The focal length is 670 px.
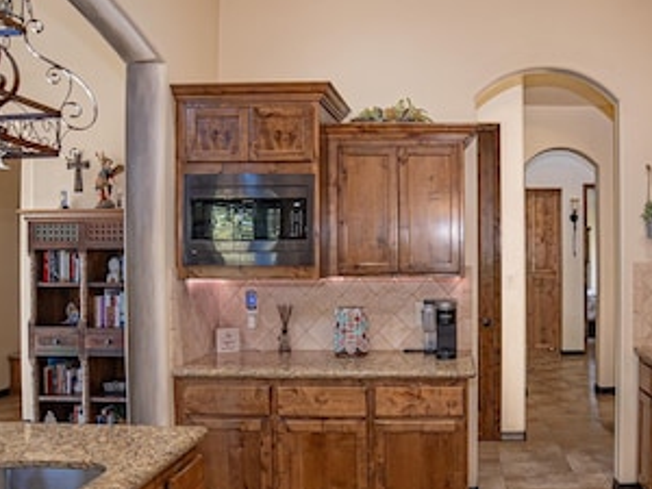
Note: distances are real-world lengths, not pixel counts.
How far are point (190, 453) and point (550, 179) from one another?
902cm

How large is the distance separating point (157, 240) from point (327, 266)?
3.16ft

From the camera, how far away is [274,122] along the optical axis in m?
3.91

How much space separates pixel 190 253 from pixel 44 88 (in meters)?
2.48

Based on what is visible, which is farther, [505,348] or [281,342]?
[505,348]

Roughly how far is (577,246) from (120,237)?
749cm

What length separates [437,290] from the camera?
420cm

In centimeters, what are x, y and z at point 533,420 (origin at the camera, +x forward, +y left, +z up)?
(618, -199, -168)

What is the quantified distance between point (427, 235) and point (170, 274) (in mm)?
1488

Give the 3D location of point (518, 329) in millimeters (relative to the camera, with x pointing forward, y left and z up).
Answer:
(5700, -1694, -742)

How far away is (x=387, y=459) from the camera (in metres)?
3.61

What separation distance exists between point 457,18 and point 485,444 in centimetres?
338

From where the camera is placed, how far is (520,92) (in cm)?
555

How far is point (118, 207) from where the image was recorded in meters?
5.23

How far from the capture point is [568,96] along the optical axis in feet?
22.4

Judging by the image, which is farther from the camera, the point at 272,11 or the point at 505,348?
the point at 505,348

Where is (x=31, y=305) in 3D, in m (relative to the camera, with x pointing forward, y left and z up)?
(5.41, 2.24, -0.47)

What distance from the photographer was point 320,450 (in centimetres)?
367

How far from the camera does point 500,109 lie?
18.4 feet

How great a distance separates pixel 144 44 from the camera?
3.63 m

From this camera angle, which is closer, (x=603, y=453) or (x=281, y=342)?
(x=281, y=342)

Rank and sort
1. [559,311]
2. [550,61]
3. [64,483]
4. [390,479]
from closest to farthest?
[64,483] < [390,479] < [550,61] < [559,311]

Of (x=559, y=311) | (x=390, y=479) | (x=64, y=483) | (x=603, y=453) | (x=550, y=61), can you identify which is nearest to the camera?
(x=64, y=483)
